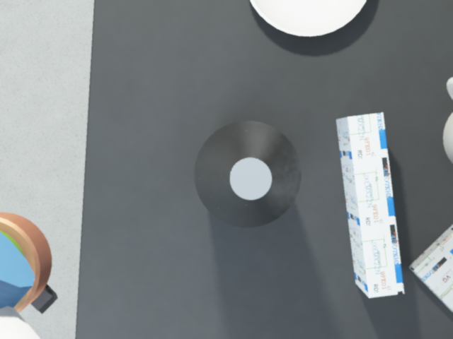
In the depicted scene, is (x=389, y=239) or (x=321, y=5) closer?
(x=389, y=239)

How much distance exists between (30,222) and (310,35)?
1.245ft

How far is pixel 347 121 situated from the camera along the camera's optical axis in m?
0.79

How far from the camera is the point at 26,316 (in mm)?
1815

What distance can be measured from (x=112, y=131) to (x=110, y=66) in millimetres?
73

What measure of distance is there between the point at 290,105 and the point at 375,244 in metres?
0.18

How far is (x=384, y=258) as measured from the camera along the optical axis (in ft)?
2.57

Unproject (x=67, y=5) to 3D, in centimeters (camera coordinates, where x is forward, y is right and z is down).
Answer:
(178.8, -36.9, -38.2)

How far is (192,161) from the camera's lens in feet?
2.83

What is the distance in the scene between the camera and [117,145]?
862mm

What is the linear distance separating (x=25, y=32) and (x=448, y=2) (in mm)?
1182

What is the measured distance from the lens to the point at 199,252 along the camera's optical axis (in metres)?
0.87

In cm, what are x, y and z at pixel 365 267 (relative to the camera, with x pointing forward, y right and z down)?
(78.5, 14.2, 10.0)

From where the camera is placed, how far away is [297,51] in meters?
0.86

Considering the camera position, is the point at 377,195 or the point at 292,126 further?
the point at 292,126

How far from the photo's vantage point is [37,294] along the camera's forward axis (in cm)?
57.1

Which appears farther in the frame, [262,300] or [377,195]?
[262,300]

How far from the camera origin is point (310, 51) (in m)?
0.86

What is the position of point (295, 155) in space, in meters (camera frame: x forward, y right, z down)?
(0.626, 0.056, -0.012)

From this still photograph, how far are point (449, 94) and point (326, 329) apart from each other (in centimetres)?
29.4

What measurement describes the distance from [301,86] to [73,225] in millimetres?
1070
